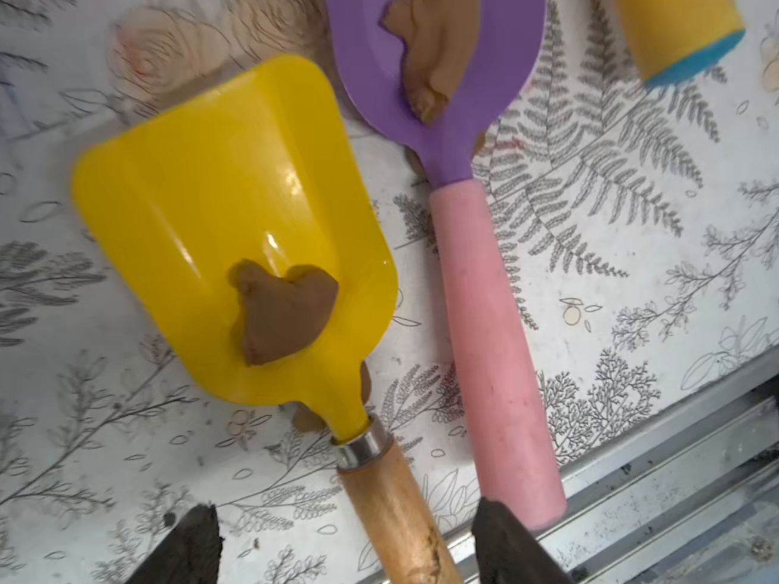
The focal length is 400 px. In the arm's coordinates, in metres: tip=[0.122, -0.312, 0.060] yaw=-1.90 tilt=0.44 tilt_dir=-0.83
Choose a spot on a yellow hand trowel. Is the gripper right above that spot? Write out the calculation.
Yellow hand trowel: pixel (228, 182)
Spot straight below the gripper: (311, 434)
Error right in the picture: about -0.026 m
Error up in the picture: about 0.078 m
Picture right, in the arm's axes = (cos(yaw), sin(yaw)) = (cos(-1.90), sin(-1.90)) = (-0.323, -0.946)
Picture up, in the arm's axes = (-sin(yaw), cos(yaw)) = (0.946, -0.323)
Move = error right * picture right + error up * picture up = -0.026 * (-0.323, -0.946) + 0.078 * (0.946, -0.323) = (0.082, -0.001) m
New position = tip + move = (0.122, -0.312) + (0.082, -0.001) = (0.204, -0.313) m
Distance to move = sqrt(0.082^2 + (-0.001)^2) = 0.082 m
Lined up (within 0.02 m)? 0.082 >= 0.02, so no
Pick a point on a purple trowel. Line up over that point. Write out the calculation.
Purple trowel: pixel (518, 473)
Spot straight below the gripper: (311, 434)
Error right in the picture: about 0.059 m
Error up in the picture: about -0.004 m
Picture right, in the arm's axes = (cos(yaw), sin(yaw)) = (cos(-1.90), sin(-1.90)) = (-0.323, -0.946)
Picture up, in the arm's axes = (-sin(yaw), cos(yaw)) = (0.946, -0.323)
Move = error right * picture right + error up * picture up = 0.059 * (-0.323, -0.946) + (-0.004) * (0.946, -0.323) = (-0.023, -0.055) m
New position = tip + move = (0.122, -0.312) + (-0.023, -0.055) = (0.099, -0.367) m
Distance to move = sqrt((-0.023)^2 + (-0.055)^2) = 0.060 m
Lined up to begin with (within 0.02 m)? 0.060 >= 0.02, so no
